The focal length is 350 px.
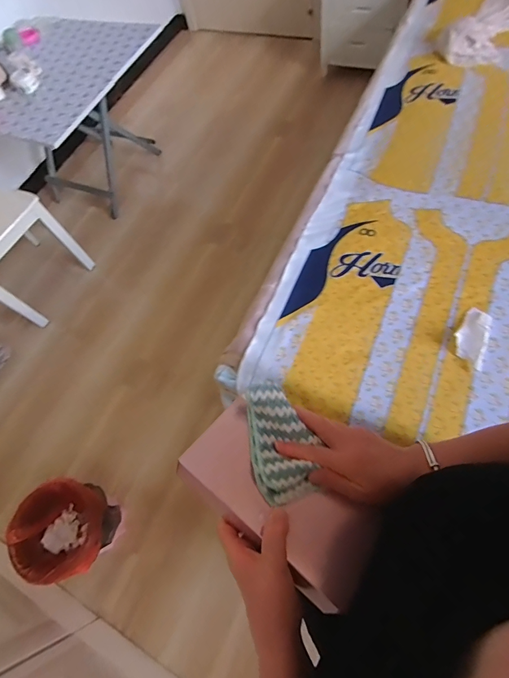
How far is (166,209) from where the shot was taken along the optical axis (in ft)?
6.805

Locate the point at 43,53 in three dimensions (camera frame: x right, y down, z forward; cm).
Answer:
(-101.8, -137.6, 168.0)

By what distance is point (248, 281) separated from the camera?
5.238ft

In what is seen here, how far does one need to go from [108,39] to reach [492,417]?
7.356ft

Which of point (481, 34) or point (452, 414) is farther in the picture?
point (481, 34)

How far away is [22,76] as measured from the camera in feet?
5.105

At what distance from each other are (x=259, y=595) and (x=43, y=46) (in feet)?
7.952

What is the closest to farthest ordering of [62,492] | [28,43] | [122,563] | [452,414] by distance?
[452,414], [62,492], [122,563], [28,43]

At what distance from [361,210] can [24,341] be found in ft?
5.305

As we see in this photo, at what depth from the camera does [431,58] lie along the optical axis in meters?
1.415

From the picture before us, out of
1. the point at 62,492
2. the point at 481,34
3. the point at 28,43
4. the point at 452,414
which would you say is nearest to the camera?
the point at 452,414

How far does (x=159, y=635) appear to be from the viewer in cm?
115.3

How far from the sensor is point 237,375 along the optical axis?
88.8 centimetres

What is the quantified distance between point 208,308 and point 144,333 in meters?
0.337

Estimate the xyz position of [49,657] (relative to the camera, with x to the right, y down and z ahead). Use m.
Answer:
(-0.499, 0.779, 0.851)

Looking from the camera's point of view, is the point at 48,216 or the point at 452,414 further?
the point at 48,216

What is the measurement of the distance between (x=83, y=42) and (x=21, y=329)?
57.08 inches

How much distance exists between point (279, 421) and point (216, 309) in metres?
1.304

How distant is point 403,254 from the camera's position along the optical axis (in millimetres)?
944

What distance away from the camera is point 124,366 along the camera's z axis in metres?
1.646

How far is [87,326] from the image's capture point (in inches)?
68.52

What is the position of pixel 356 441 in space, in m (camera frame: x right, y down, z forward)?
(0.102, 0.103, 0.349)

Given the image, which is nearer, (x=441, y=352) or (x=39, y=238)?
(x=441, y=352)
